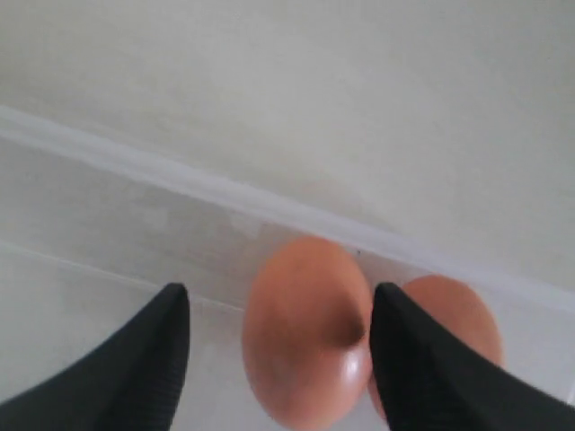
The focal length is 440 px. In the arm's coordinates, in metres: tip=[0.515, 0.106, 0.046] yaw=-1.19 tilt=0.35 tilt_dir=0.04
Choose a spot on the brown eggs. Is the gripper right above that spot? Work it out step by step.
Brown eggs: at (301, 341)
Spot straight below the gripper: (281, 309)
Error right in the image ~ 0.004 m
Error up in the image ~ -0.008 m
Image right, in the arm's axes = (cos(yaw), sin(yaw)) = (cos(-1.19), sin(-1.19)) = (0.372, -0.928)
Image up, in the arm's axes = (-sin(yaw), cos(yaw)) = (0.928, 0.372)
Move = error right * image right + error up * image up = 0.004 * (0.372, -0.928) + (-0.008) * (0.928, 0.372) = (-0.006, -0.007) m
Goal = tip + move = (0.515, 0.106) + (-0.006, -0.007) = (0.509, 0.099) m
Distance to move = sqrt((-0.006)**2 + (-0.007)**2) = 0.009 m
Lined up (within 0.02 m)? 0.009 < 0.02, so yes
